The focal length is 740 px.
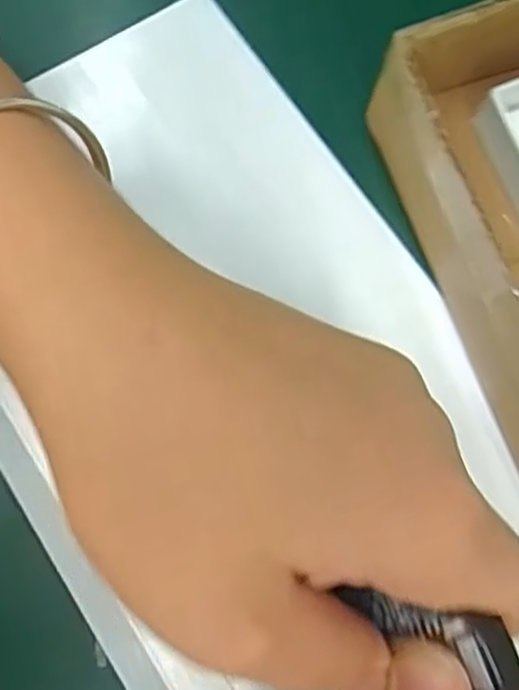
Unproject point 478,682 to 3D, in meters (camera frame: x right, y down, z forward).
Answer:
(0.048, 0.071, 0.175)

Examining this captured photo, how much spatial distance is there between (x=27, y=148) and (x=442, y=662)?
5.93 inches

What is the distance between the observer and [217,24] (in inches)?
11.61

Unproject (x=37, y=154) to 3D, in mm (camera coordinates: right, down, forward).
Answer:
(-55, -48, 178)

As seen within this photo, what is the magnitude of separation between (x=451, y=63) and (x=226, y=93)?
0.091 meters

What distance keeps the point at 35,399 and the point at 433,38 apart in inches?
7.02

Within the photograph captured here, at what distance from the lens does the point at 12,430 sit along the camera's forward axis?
266mm

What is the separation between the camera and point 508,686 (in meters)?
0.169

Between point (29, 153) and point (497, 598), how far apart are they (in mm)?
145

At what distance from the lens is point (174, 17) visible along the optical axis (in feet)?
0.974

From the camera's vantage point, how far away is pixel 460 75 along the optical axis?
0.285m

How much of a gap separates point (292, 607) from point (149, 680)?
5.22 inches

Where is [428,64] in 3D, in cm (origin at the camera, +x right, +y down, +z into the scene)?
(6.3, -10.5, 26.3)

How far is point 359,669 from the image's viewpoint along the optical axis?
176 millimetres

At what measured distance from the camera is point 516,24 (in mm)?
256

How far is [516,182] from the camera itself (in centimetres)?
28.1

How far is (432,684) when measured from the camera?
0.565 ft
